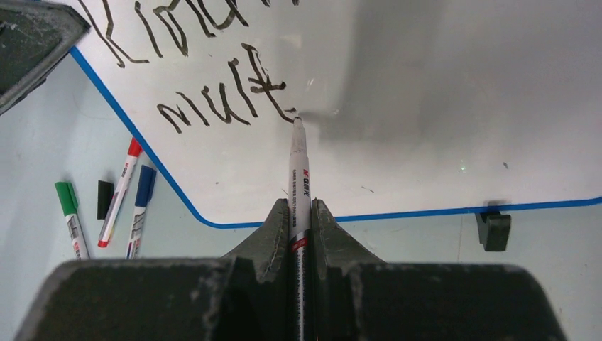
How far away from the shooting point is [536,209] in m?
0.211

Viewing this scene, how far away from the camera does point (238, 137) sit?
189 mm

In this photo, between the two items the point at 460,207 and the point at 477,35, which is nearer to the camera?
the point at 477,35

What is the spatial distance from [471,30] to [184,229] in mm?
277

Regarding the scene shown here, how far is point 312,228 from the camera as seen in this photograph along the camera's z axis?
0.115 meters

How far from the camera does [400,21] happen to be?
0.131 m

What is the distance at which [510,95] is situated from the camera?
147mm

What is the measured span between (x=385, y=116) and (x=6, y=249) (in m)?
0.457

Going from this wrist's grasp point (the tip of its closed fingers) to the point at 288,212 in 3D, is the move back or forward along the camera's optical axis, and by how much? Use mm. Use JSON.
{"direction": "back", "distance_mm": 26}

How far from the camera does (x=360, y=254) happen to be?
83 mm

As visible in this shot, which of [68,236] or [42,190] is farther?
[42,190]

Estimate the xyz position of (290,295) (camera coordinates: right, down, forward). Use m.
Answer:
(-0.004, 0.039, 0.097)

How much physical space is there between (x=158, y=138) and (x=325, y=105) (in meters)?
0.113

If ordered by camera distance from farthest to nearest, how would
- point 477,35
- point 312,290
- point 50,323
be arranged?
point 477,35
point 312,290
point 50,323

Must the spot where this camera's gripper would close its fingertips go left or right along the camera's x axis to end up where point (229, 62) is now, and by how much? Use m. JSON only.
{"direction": "left", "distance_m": 0.037}

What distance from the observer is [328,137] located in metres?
0.179

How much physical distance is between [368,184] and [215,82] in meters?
0.111

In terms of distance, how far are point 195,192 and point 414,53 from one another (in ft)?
0.578

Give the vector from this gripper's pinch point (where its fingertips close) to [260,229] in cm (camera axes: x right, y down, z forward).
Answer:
(-1.4, 0.3, -4.5)

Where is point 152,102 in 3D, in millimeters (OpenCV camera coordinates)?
(-89, -41, 180)

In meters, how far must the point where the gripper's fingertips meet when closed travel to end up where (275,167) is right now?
0.060

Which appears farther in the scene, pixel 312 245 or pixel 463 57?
pixel 463 57

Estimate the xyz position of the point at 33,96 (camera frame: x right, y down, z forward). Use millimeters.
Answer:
(-343, -96, 382)

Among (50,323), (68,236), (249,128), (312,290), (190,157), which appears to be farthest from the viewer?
(68,236)

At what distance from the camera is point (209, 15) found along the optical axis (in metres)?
0.141

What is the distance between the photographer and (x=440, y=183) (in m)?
0.189

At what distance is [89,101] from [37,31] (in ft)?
0.773
